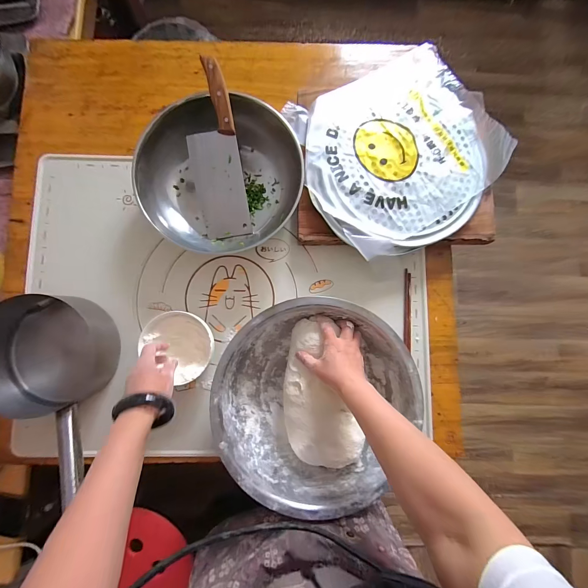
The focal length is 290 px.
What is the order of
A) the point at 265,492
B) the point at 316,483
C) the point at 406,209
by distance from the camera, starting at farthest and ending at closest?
the point at 406,209
the point at 316,483
the point at 265,492

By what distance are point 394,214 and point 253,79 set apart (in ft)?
1.429

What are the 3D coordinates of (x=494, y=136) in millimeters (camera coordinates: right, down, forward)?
(382, -300, 548)

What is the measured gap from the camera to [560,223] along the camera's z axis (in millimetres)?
1333

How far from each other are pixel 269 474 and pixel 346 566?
6.38 inches

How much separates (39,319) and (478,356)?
52.92 inches

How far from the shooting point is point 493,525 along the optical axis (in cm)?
25.9

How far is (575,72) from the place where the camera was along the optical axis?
117.8cm

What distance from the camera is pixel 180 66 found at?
2.104ft

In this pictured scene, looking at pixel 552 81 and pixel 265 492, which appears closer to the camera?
pixel 265 492

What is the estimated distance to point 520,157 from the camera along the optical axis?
1.270m

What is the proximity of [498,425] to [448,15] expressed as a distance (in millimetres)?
1691

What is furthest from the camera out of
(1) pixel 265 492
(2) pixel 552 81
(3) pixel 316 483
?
(2) pixel 552 81

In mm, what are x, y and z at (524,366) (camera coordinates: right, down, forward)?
(879, 278, 1095)

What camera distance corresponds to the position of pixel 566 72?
119.1cm

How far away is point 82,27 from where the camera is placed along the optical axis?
73.5 cm

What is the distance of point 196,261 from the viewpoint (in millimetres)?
575

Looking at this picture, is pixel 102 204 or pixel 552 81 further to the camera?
pixel 552 81

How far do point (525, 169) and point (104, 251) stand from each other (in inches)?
64.35

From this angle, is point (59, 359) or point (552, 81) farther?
point (552, 81)

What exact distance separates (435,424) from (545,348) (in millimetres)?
863

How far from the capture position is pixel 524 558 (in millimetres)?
224

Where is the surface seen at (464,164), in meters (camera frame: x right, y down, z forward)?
(0.336, -0.255, 0.568)
